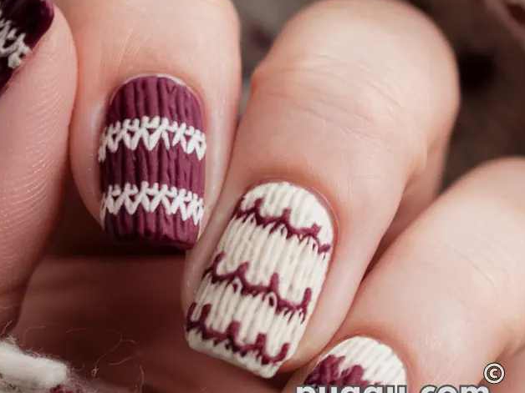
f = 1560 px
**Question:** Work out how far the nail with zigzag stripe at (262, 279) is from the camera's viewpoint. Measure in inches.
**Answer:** Roughly 4.8 in from the viewpoint.

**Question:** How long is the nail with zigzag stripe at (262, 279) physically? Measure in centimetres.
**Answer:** Roughly 1.5 cm at its longest.

